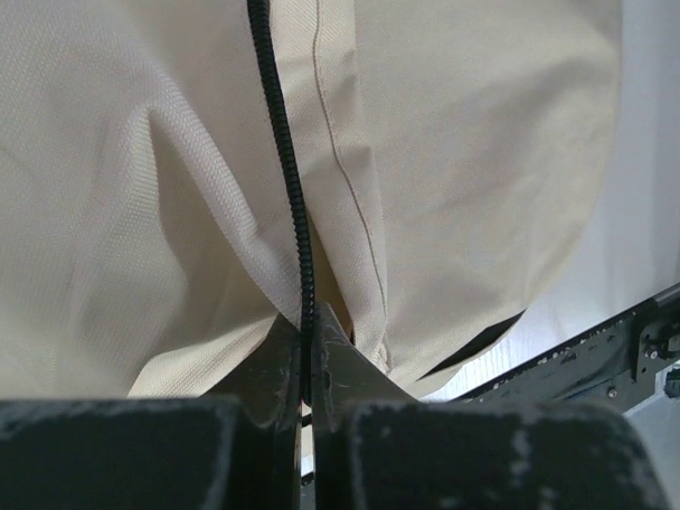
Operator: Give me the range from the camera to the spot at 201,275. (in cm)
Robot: The camera is 25.7 cm from the spot at 201,275.
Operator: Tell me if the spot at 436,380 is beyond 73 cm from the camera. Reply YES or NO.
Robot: NO
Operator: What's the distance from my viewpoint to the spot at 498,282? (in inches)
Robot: It's about 14.4 in away.
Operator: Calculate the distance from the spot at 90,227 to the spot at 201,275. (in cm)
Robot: It comes to 6.0 cm.
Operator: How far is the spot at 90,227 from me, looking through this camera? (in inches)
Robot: Roughly 9.2 in from the viewpoint.
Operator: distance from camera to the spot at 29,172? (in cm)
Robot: That's 22.1 cm.
